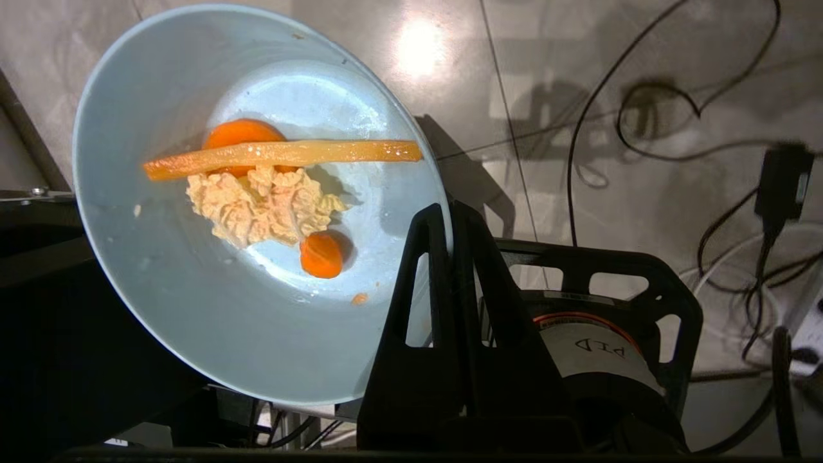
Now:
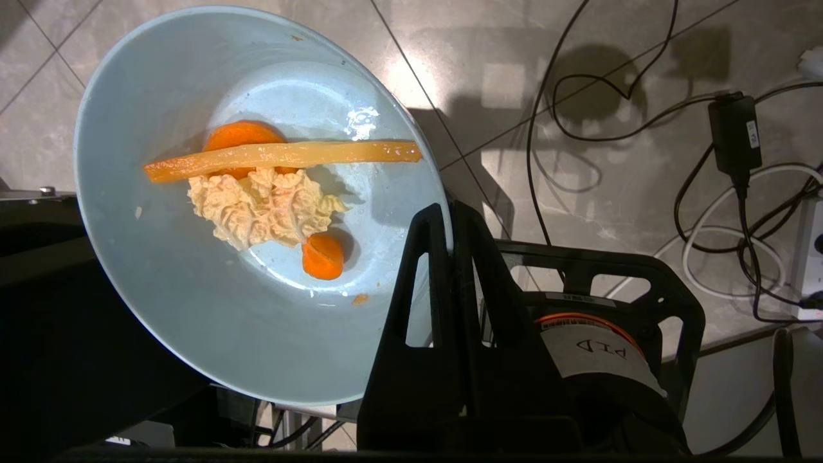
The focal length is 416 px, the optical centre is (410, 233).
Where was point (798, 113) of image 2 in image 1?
out of view
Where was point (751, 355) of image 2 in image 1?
[728, 391]
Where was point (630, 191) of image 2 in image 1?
[666, 214]
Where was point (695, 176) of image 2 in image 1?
[731, 214]
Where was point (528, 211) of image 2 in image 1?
[563, 210]
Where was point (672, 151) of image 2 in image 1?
[718, 185]
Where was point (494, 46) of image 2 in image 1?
[581, 35]
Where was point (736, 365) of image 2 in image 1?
[712, 398]
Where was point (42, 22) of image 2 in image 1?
out of view
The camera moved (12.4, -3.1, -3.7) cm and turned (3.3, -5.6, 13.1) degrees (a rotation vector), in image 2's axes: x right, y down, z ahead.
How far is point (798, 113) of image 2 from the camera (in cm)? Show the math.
In image 1: out of view, so can't triangulate
Depth ≈ 63.6 cm
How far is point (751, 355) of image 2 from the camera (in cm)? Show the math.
In image 1: (728, 391)
Lens distortion: too large to triangulate
Depth ≈ 75.6 cm
